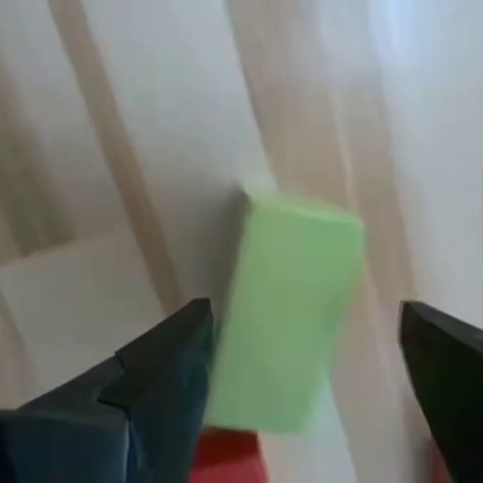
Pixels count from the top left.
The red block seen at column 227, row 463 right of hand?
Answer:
no
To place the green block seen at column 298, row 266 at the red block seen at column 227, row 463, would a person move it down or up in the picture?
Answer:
down
